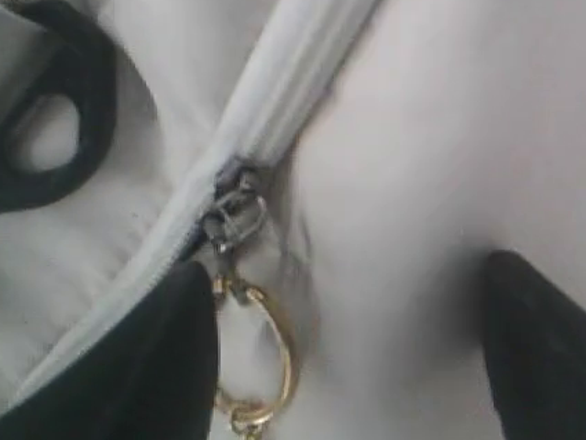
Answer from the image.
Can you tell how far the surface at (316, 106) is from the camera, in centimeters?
12.5
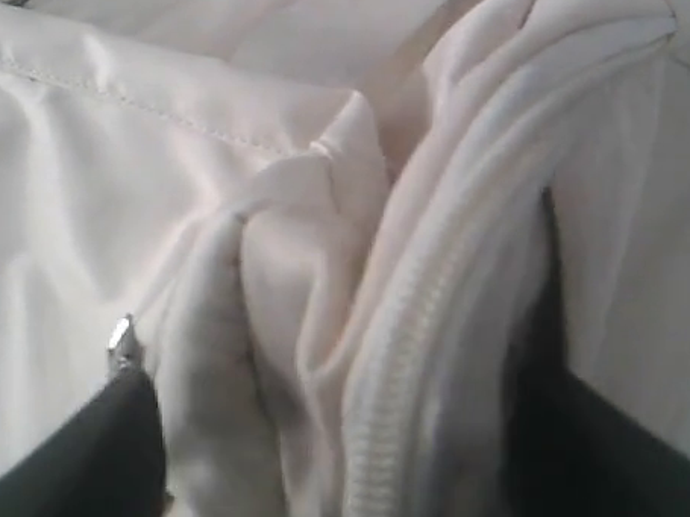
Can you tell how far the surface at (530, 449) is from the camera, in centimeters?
10.3
